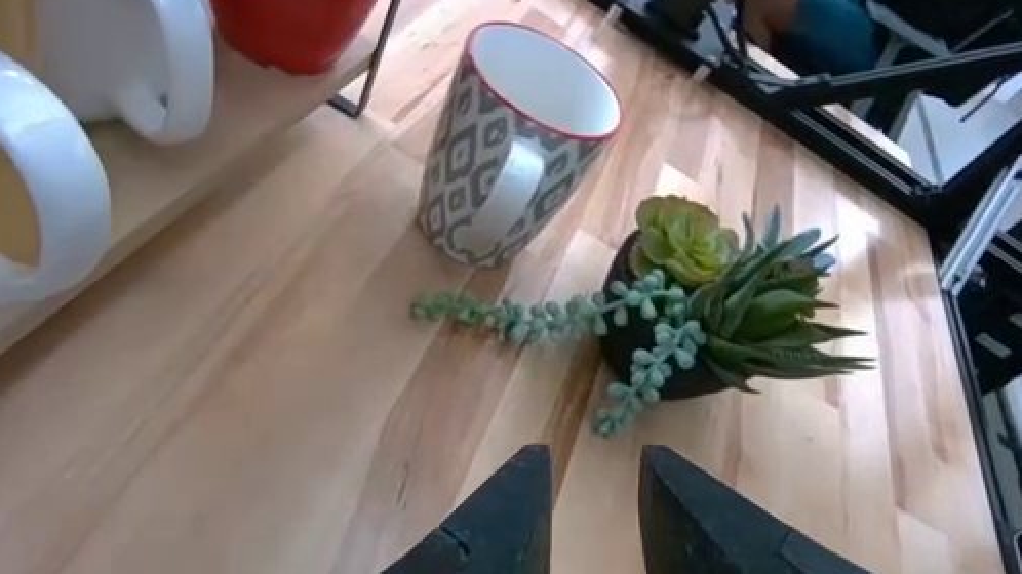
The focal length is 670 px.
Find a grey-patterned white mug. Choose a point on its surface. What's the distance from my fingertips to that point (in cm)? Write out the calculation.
Where the fingertips would meet: pixel (603, 477), depth ≈ 11.0 cm
Grey-patterned white mug: pixel (522, 169), depth ≈ 29.1 cm
Ahead = object depth − fingertip depth = 29.1 − 11.0 = 18.1 cm
Right of the fingertips ≈ -1.9 cm
Down from the fingertips ≈ -10.3 cm
Distance = √(ahead² + right² + down²) = √(18.1² + (-1.9)² + (-10.3)²) = 20.9 cm
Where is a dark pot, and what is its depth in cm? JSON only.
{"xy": [690, 384], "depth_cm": 33.8}
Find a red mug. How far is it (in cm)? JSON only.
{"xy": [288, 25], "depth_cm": 30.9}
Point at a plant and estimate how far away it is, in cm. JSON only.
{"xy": [686, 244], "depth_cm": 34.4}
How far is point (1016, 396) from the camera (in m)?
2.723
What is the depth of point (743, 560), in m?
0.068
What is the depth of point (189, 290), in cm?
28.7
